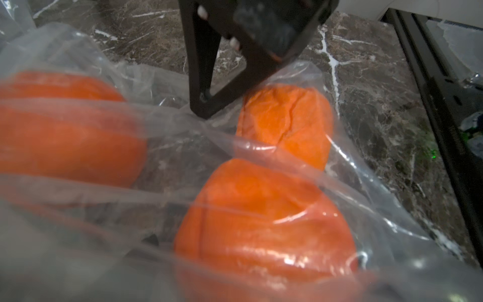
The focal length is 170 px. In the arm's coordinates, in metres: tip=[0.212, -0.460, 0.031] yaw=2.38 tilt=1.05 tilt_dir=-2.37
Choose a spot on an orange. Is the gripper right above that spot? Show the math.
Orange: pixel (59, 148)
Where the gripper would land: (237, 249)
Gap right in the image ≈ -0.095 m
Gap up in the image ≈ 0.038 m
Image right, in the arm's axes = (cos(yaw), sin(yaw)) = (cos(2.38), sin(2.38)) = (-0.724, 0.690)
Image up, in the arm's axes = (-sin(yaw), cos(yaw)) = (-0.690, -0.724)
Move = gap right × image right + gap up × image up = -0.095 × (-0.724, 0.690) + 0.038 × (-0.690, -0.724) = (0.043, -0.093) m
Target = tip + move = (0.212, -0.460) + (0.043, -0.093) = (0.255, -0.553) m
Distance to move = √(0.043² + (-0.093)²) = 0.102 m
Lined up (within 0.02 m)? 0.102 ≥ 0.02, so no
